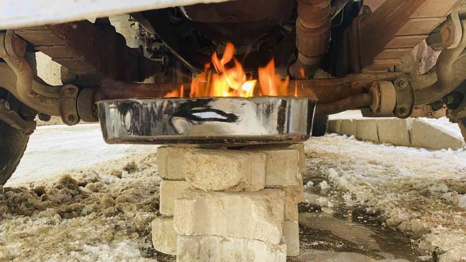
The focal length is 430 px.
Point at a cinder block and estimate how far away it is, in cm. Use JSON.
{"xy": [232, 214], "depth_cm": 76.9}
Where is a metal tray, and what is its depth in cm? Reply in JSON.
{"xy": [207, 121], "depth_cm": 69.8}
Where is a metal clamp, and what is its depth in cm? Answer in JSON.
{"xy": [69, 105], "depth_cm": 101.2}
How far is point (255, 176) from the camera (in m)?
0.801
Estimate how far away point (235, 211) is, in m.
0.768
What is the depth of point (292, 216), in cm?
86.2
